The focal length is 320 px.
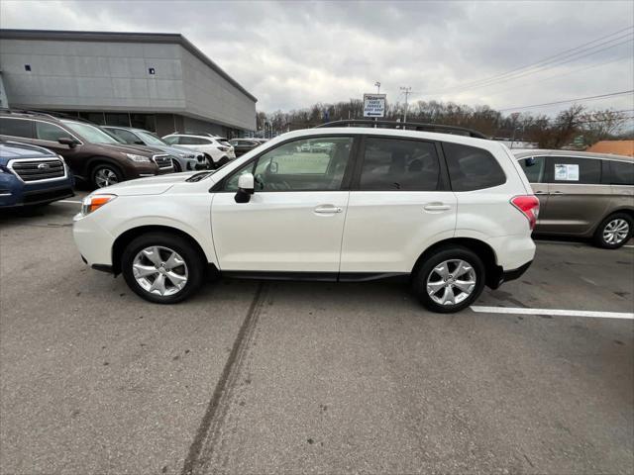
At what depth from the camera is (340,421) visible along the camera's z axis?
2.01 m

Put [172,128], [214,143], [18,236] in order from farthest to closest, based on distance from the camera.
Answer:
[172,128]
[214,143]
[18,236]

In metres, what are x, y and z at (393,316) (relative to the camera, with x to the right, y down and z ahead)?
(0.79, 0.81, 3.25)

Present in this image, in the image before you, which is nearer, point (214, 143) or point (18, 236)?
point (18, 236)

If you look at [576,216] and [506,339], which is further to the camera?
[576,216]

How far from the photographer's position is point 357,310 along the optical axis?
333 cm

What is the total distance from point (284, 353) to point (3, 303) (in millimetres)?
2894

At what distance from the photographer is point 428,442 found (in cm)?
190

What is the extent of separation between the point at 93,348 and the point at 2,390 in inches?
21.7

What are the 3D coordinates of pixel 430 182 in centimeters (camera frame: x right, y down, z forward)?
(108, -52, 301)

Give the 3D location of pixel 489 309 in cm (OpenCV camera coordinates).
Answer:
(191, 79, 350)

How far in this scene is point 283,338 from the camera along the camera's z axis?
2814 millimetres

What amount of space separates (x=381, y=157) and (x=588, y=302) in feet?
10.5

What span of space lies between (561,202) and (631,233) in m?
1.76

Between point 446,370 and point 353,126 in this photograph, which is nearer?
point 446,370

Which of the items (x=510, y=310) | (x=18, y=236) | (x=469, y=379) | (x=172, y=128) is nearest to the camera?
(x=469, y=379)

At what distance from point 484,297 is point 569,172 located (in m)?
3.52

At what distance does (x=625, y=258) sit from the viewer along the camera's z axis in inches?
219

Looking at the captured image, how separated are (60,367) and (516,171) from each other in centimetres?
422

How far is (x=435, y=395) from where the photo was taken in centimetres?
227

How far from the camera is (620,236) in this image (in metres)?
5.96

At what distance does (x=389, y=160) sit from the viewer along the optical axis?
3025mm

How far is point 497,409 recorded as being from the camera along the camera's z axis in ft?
7.11
